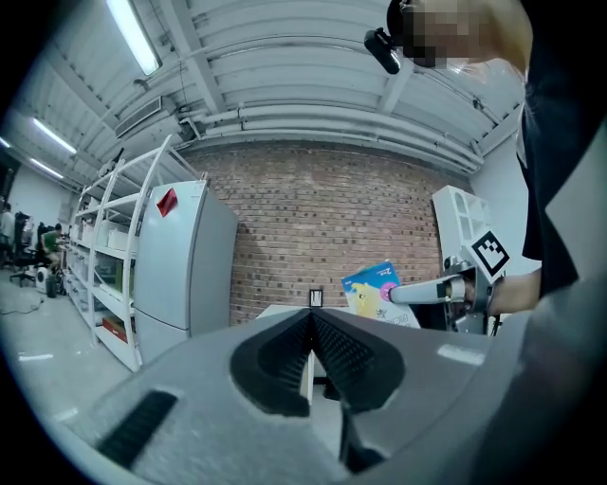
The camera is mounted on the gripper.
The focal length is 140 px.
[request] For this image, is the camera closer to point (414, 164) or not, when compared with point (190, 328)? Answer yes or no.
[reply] no
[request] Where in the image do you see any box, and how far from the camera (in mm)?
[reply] (375, 289), 210 mm
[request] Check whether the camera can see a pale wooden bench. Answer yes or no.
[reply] no
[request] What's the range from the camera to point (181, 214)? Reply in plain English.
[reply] It's 650 mm away.
